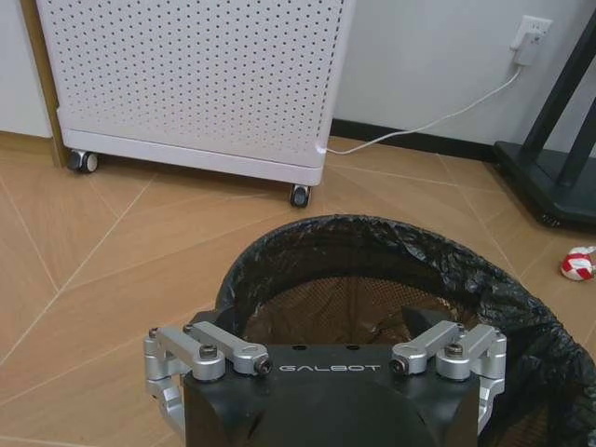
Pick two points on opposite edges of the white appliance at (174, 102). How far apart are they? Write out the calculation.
Physical span ≈ 52.5 cm
Opposite edges: (60, 102), (333, 102)
Span in pixels = 333 - 60 = 273 px
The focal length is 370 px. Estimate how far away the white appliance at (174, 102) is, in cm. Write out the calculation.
Distance = focal length × physical span / span in pixels = 370 × 52.5 / 273 = 71.2 cm
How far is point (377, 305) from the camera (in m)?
0.359
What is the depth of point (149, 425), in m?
0.397
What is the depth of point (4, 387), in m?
0.403
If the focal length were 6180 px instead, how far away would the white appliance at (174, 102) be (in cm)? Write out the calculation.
Distance = focal length × physical span / span in pixels = 6180 × 52.5 / 273 = 1188.5 cm
